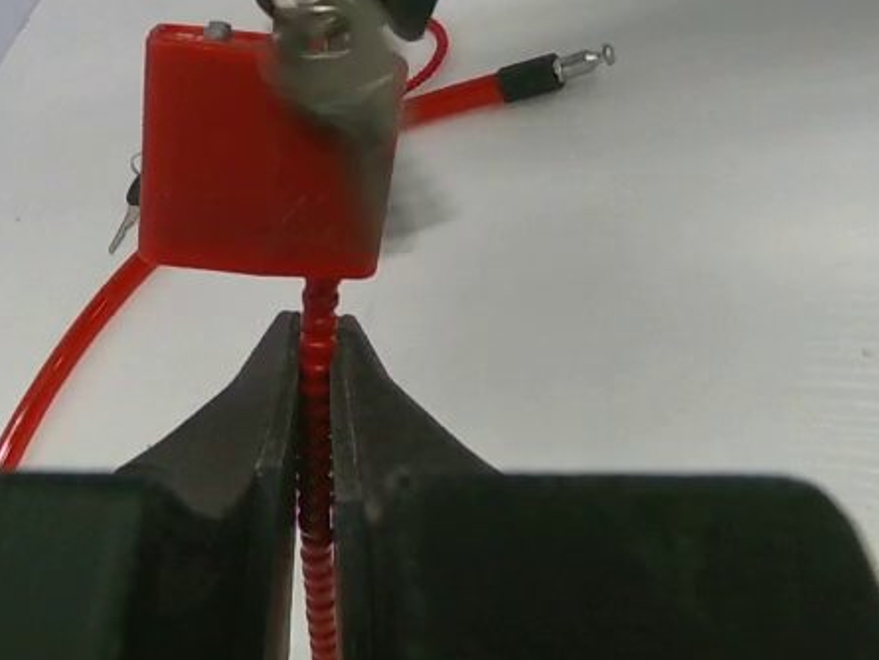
For the silver key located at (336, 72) to reach the small red padlock, which vertical direction in the image does it need to move?
(1) down
(2) up
Answer: 1
Is the small red padlock less than 1.2 cm wide?
(1) Yes
(2) No
Answer: 2
camera fixed. does the small red padlock move left or right to get centred horizontally?
(1) left
(2) right
Answer: 2
